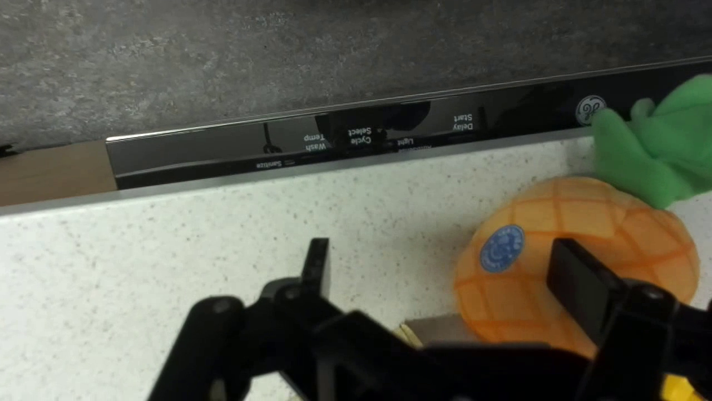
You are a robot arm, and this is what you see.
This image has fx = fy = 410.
Question: Find the distance between pixel x=221, y=184 and the camera.
[A] 214 mm
[B] 443 mm
Answer: [A] 214 mm

Question: Is pixel x=667, y=176 nearer the camera than pixel x=216, y=72, or is it the reverse?
[A] pixel x=667, y=176
[B] pixel x=216, y=72
Answer: [A] pixel x=667, y=176

Question: Which sits closer to the camera, pixel x=196, y=361 or pixel x=20, y=78, in this frame?
[A] pixel x=196, y=361
[B] pixel x=20, y=78
Answer: [A] pixel x=196, y=361

Question: I'm trying to figure out if pixel x=368, y=247 or pixel x=148, y=54 is closer to the camera. Which?
[A] pixel x=148, y=54
[B] pixel x=368, y=247
Answer: [B] pixel x=368, y=247

Question: How far does pixel x=221, y=184 sit from pixel x=20, y=78?
[A] 788 mm
[B] 1730 mm
[C] 531 mm
[D] 1167 mm
Answer: [D] 1167 mm

Question: Calculate the distance from pixel x=196, y=361 to pixel x=667, y=176.
[A] 386 mm
[B] 192 mm
Answer: [B] 192 mm

